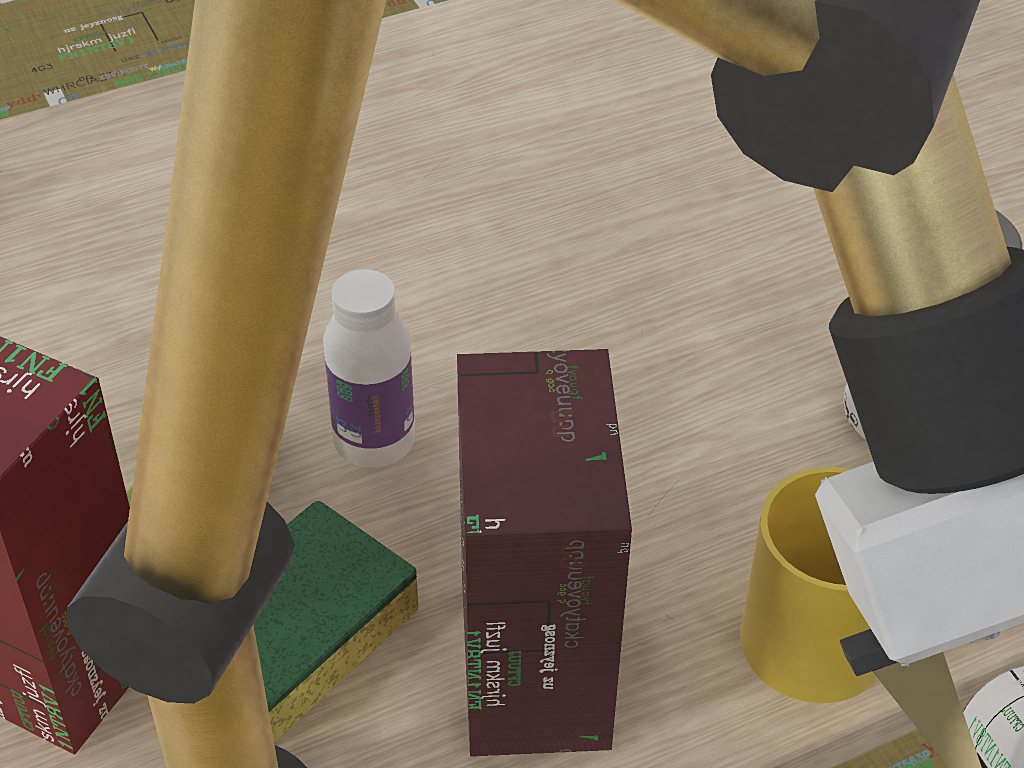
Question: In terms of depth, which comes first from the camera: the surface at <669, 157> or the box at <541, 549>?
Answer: The box at <541, 549> is nearer the lens.

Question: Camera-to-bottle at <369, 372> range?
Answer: Depth: 838 mm.

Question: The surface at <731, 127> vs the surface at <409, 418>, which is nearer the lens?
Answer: Pretty sure it's the surface at <731, 127>.

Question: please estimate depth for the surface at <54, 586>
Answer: Maybe 705 mm.

